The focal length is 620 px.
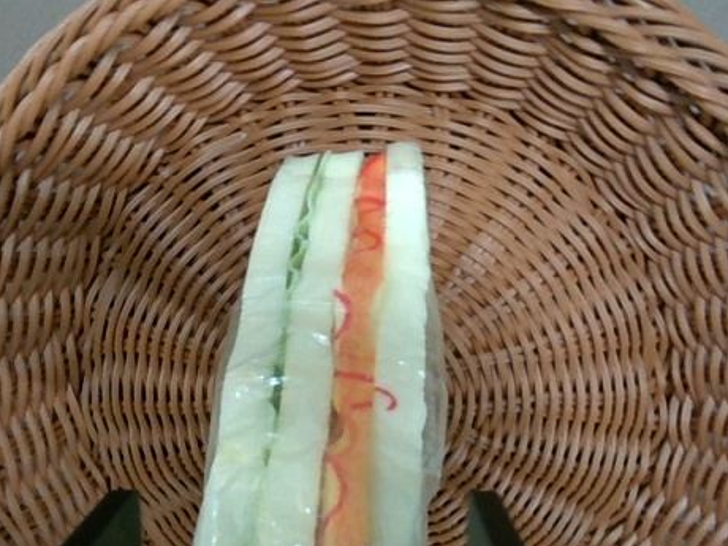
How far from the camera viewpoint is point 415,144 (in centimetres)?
19.3

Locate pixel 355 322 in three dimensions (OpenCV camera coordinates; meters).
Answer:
(-0.002, 0.012, 0.153)

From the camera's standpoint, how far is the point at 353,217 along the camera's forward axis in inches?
6.82

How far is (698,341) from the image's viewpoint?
210 millimetres

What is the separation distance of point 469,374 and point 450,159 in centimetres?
7.7

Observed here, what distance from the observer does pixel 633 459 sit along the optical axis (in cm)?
22.5

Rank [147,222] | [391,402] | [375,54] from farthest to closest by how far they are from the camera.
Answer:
[147,222] → [375,54] → [391,402]

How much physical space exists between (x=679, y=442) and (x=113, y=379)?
0.692ft

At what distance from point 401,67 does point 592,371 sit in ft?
0.409

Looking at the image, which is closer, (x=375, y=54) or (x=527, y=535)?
(x=375, y=54)

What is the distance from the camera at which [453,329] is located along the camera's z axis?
221 mm

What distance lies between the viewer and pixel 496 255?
0.215 metres

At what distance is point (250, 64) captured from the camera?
0.196m

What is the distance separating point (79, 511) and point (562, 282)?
0.654ft

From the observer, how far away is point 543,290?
0.217 meters

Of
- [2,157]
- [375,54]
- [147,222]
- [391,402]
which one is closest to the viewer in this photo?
[391,402]

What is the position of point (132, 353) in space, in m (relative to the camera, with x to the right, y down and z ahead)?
(-0.087, 0.030, 0.227)

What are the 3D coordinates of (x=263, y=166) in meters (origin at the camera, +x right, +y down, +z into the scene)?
(-0.035, -0.036, 0.214)

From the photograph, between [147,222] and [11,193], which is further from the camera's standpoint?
[147,222]

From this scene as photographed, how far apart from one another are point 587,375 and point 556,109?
93 mm

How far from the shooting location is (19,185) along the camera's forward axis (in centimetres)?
18.7

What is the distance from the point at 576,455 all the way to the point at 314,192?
5.43 inches

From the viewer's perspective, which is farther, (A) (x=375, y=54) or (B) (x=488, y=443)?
(B) (x=488, y=443)
